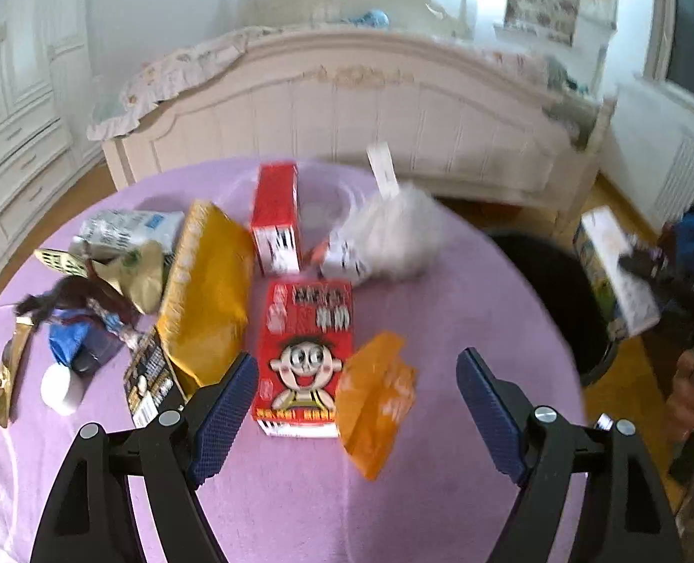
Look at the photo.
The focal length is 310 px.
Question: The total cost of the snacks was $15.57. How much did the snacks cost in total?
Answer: The snacks cost $15.57 in total.

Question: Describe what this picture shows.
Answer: Between two dark gripper fingers, a table holds assorted packets, wrappers and a red carton with a cartoon face, with a pale bed frame behind it and a black bin to the right.

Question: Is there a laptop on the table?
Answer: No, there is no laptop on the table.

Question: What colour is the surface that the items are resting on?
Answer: The items are resting on a light purple surface.

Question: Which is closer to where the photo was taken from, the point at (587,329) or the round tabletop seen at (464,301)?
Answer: round tabletop seen at (464,301)

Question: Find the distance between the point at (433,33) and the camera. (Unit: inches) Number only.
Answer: 79.9

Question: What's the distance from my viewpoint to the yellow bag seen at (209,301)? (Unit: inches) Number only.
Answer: 6.4

